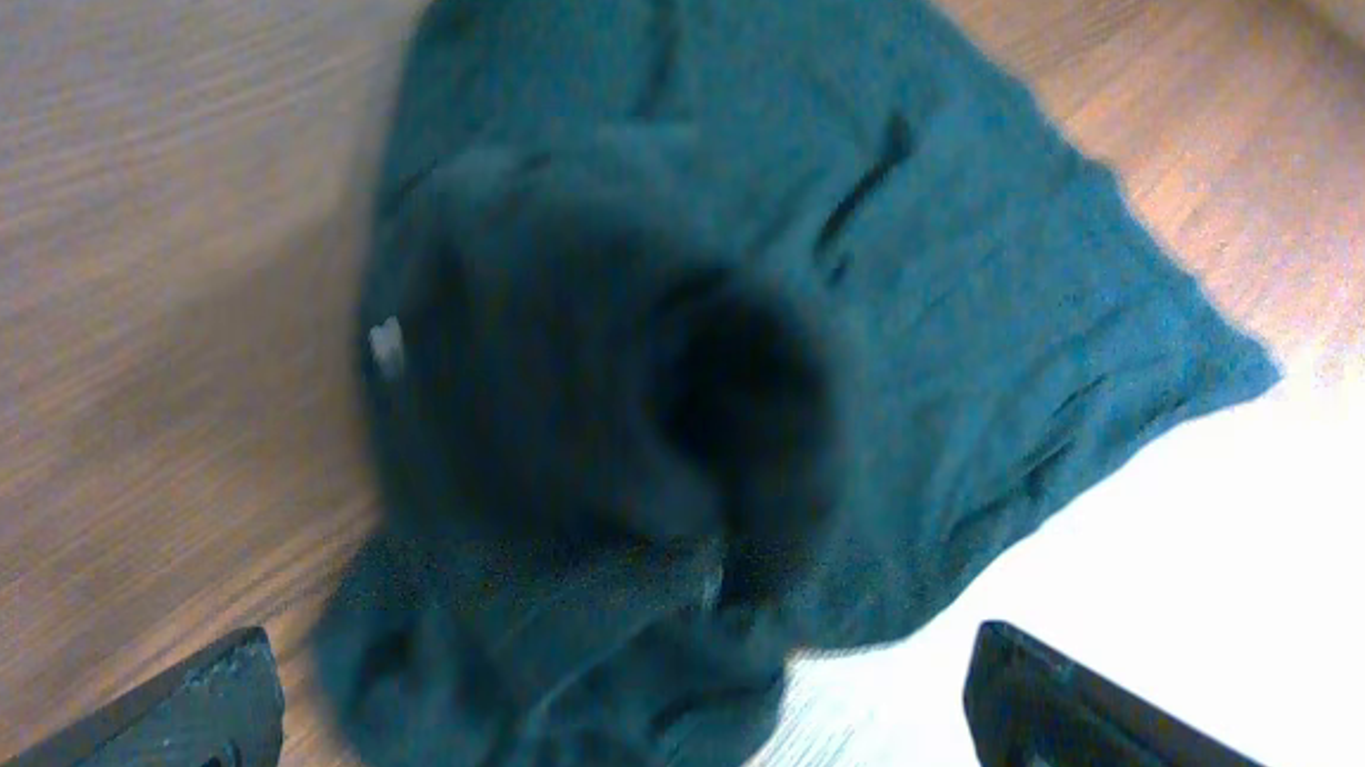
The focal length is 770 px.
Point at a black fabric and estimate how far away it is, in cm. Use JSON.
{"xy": [670, 395], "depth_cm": 14.4}
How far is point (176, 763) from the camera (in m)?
0.074
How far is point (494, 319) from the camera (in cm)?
17.1
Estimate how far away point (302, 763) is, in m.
0.186
